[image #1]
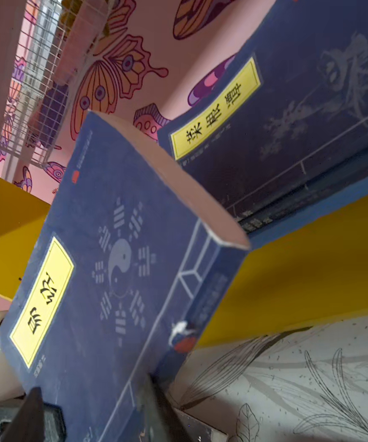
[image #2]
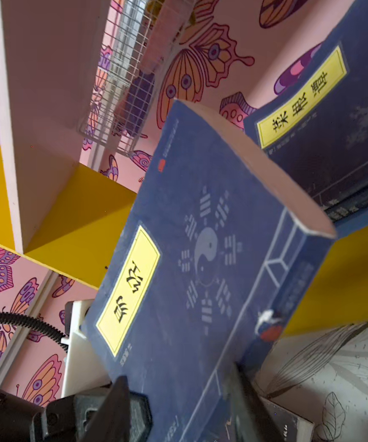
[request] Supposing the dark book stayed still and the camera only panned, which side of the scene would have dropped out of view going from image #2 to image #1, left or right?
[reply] left
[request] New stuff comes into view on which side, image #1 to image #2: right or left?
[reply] left
